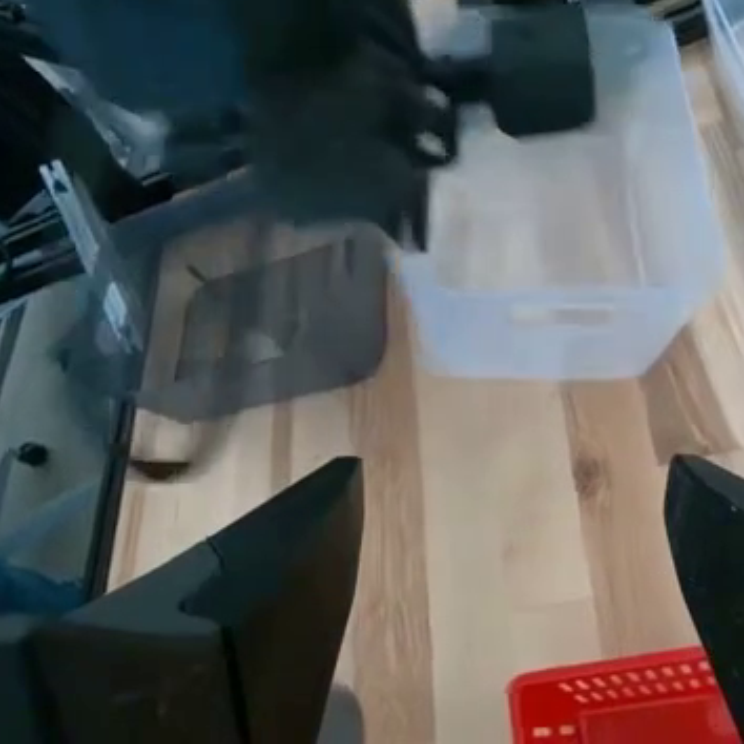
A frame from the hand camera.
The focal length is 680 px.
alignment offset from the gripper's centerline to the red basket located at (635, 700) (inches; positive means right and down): +2.7, +7.2
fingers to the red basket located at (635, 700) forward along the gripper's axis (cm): 12.9
